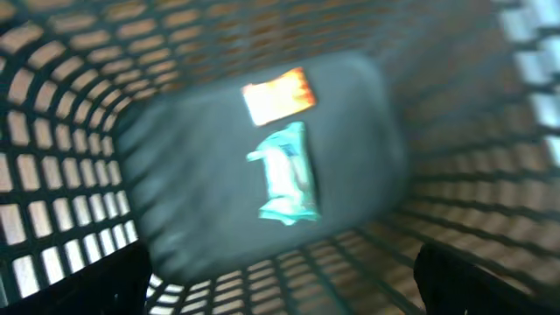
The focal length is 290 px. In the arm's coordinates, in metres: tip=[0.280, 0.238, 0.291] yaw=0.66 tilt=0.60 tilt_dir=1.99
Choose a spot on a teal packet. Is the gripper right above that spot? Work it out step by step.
Teal packet: at (287, 175)
Going straight down, the gripper lands at: (245, 210)
Gap right in the image ≈ 0.053 m
Gap up in the image ≈ 0.045 m
Image right, in the arm's axes = (cos(yaw), sin(yaw)) = (cos(0.66), sin(0.66)) = (0.790, 0.613)
Image up, in the arm's axes = (-sin(yaw), cos(yaw)) = (-0.613, 0.790)
Move = gap right × image right + gap up × image up = 0.053 × (0.790, 0.613) + 0.045 × (-0.613, 0.790) = (0.014, 0.068) m
Target = tip + move = (0.280, 0.238) + (0.014, 0.068) = (0.294, 0.306) m
Distance to move = √(0.014² + 0.068²) = 0.069 m
Lined up (within 0.02 m)? 0.069 ≥ 0.02, so no
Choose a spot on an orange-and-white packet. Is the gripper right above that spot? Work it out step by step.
Orange-and-white packet: at (279, 96)
Going straight down, the gripper lands at: (245, 210)
Gap right in the image ≈ 0.040 m
Gap up in the image ≈ 0.148 m
Image right, in the arm's axes = (cos(yaw), sin(yaw)) = (cos(0.66), sin(0.66)) = (0.790, 0.613)
Image up, in the arm's axes = (-sin(yaw), cos(yaw)) = (-0.613, 0.790)
Move = gap right × image right + gap up × image up = 0.040 × (0.790, 0.613) + 0.148 × (-0.613, 0.790) = (-0.059, 0.141) m
Target = tip + move = (0.280, 0.238) + (-0.059, 0.141) = (0.221, 0.379) m
Distance to move = √((-0.059)² + 0.141²) = 0.153 m
Lined up (within 0.02 m)? 0.153 ≥ 0.02, so no
